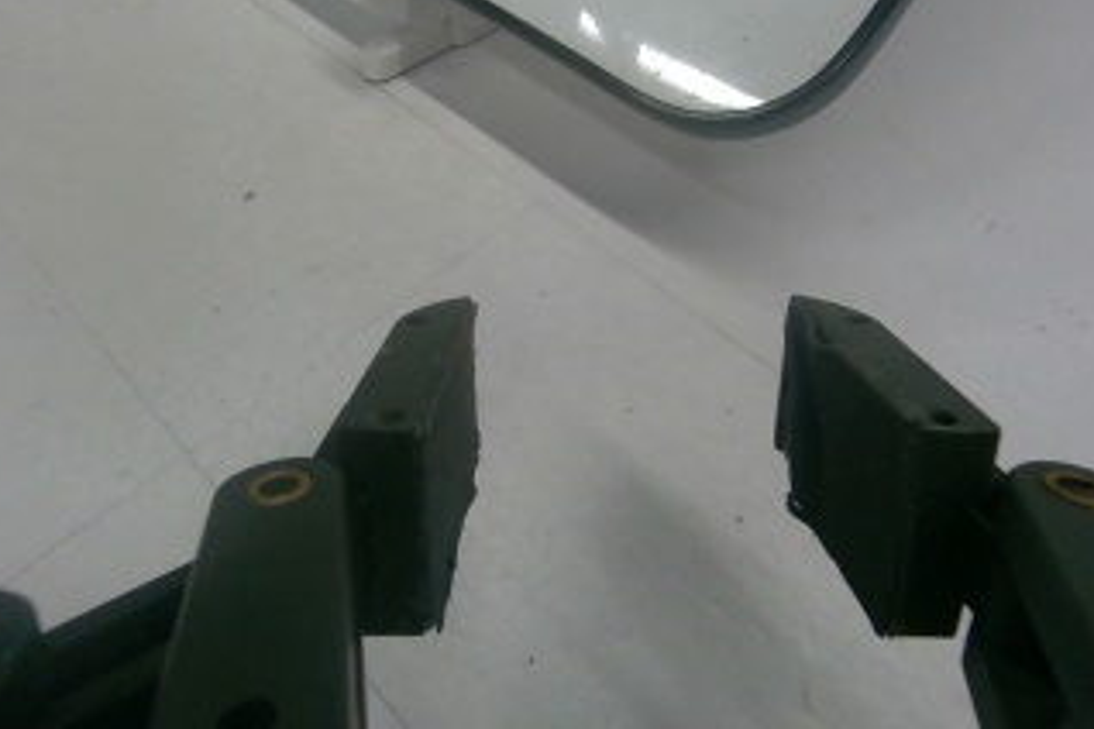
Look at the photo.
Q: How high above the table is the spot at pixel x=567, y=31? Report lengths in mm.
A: Around 33 millimetres
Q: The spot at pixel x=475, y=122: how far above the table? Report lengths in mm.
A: Around 0 millimetres
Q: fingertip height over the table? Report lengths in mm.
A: Around 35 millimetres
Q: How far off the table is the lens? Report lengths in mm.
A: Around 129 millimetres
